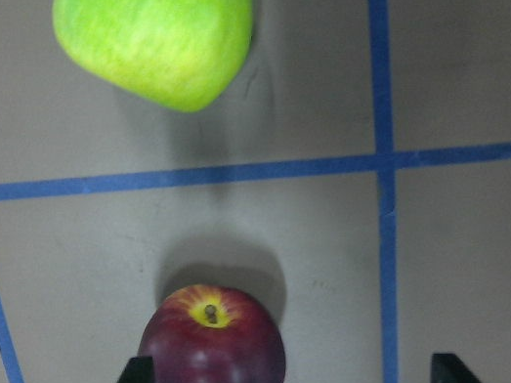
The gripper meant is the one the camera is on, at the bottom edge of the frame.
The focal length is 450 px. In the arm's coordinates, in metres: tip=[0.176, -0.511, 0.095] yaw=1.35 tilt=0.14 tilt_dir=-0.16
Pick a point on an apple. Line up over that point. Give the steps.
Apple: at (164, 31)
Going straight down, the gripper lands at: (274, 251)
Gap right in the image ≈ -0.041 m
Gap up in the image ≈ 0.116 m
Image right, in the arm's axes = (cos(yaw), sin(yaw)) = (cos(1.35), sin(1.35)) = (0.219, 0.976)
Image up, in the arm's axes = (-sin(yaw), cos(yaw)) = (-0.976, 0.219)
Move = gap right * image right + gap up * image up = -0.041 * (0.219, 0.976) + 0.116 * (-0.976, 0.219) = (-0.122, -0.015) m
New position = tip + move = (0.176, -0.511) + (-0.122, -0.015) = (0.054, -0.526) m
Length of the move = sqrt((-0.122)^2 + (-0.015)^2) = 0.123 m
Lined up already (within 0.02 m)? 0.123 >= 0.02, so no
